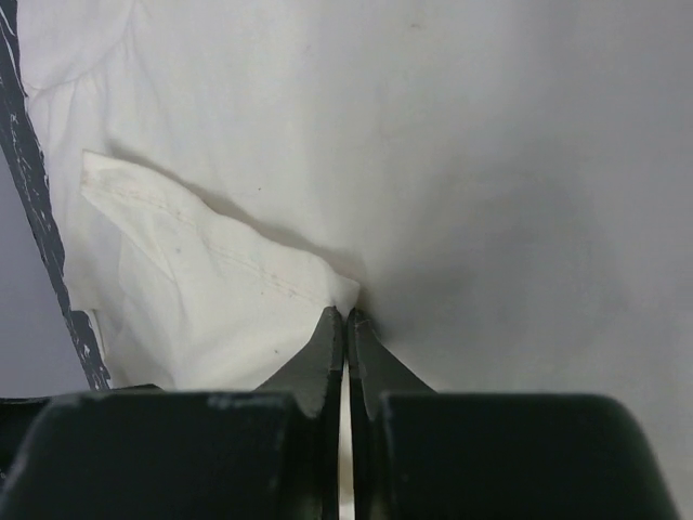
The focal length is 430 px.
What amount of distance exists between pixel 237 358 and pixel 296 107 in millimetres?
125

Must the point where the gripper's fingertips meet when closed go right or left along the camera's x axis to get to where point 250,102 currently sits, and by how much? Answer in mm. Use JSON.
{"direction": "left", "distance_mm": 35}

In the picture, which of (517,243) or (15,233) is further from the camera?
(15,233)

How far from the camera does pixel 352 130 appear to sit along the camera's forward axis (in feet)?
0.428

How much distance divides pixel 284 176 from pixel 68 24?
0.589 feet

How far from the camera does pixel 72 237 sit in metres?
0.306

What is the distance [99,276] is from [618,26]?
0.326m

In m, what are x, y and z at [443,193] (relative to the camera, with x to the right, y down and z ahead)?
(0.025, -0.020, 0.117)

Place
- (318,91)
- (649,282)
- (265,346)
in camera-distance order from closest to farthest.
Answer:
(649,282), (318,91), (265,346)

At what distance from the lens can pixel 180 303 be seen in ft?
0.761

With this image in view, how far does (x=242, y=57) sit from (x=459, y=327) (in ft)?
0.395

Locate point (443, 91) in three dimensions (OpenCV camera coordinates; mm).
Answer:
(24, -44, 109)

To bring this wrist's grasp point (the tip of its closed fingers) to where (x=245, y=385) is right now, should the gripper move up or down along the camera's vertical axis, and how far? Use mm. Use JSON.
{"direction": "down", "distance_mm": 41}

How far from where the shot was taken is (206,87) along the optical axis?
0.557ft

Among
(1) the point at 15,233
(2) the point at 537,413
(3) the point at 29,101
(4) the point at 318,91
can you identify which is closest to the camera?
(2) the point at 537,413

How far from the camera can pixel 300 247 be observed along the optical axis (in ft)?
0.528

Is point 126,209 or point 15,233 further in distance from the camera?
point 15,233

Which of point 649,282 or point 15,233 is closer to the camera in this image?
point 649,282

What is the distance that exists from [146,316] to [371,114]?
215 millimetres

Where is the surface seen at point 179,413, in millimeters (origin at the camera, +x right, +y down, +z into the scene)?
(-14, 12, 33)

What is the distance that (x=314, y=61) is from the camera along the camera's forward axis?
5.20 inches

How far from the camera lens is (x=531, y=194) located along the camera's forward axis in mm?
102

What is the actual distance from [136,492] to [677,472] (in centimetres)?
11.9

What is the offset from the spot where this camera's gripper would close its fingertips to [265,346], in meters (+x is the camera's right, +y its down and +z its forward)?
(-0.037, 0.017, 0.042)

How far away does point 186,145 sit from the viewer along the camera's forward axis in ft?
0.624

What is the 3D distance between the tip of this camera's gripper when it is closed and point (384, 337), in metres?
0.015

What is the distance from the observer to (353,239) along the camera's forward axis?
14.3 centimetres
